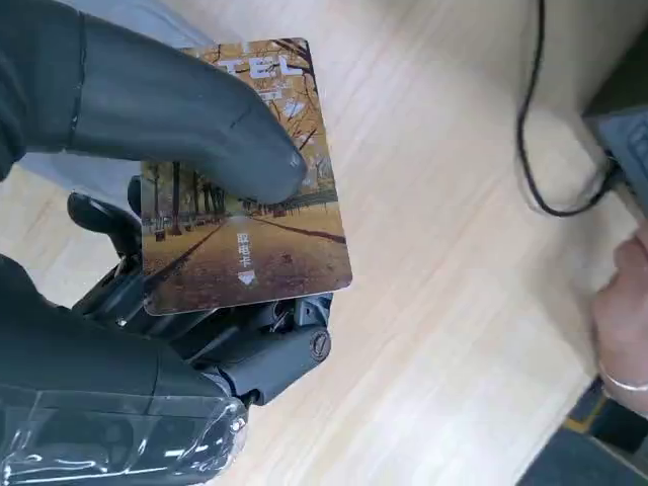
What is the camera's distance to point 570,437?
7.048 ft

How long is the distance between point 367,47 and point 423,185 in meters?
0.097

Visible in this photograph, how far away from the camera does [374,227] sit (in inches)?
11.45

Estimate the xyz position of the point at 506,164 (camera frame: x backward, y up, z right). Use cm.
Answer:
(-32.7, 5.7, 13.2)

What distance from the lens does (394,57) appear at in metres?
0.259

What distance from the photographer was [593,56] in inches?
12.77

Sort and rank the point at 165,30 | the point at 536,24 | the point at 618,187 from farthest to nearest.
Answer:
1. the point at 618,187
2. the point at 536,24
3. the point at 165,30

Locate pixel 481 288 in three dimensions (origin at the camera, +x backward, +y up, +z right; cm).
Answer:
(-35.9, -3.6, 12.5)

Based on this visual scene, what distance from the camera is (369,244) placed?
0.293 m

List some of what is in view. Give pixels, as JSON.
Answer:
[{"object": "card", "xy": [253, 217]}]

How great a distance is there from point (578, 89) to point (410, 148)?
5.73 inches

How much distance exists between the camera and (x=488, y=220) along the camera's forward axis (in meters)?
0.338

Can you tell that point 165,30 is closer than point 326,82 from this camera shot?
Yes

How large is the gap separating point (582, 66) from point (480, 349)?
0.231m

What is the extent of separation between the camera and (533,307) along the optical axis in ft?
1.301

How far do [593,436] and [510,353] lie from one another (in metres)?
2.360

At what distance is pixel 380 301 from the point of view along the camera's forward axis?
0.314 m

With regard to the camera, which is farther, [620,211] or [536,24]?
[620,211]
